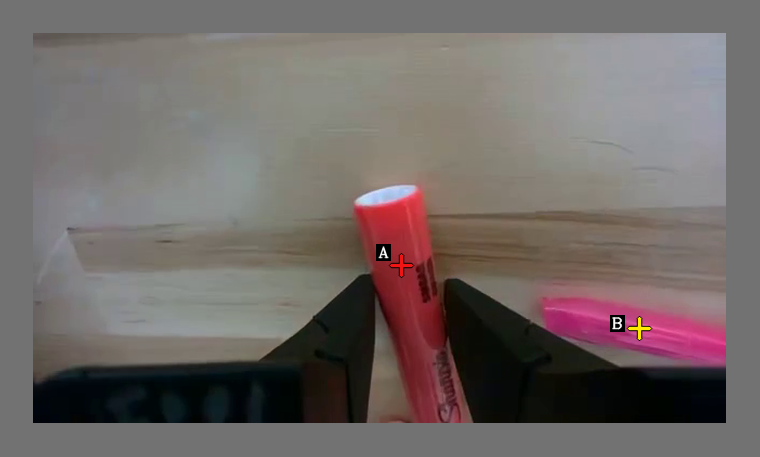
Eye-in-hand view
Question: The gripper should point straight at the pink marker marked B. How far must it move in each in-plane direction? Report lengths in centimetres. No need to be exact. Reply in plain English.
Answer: 6 cm right and 0 cm down, roughly.

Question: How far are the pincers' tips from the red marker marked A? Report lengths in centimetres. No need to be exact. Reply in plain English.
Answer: The fingertips are 2 cm from the red marker marked A.

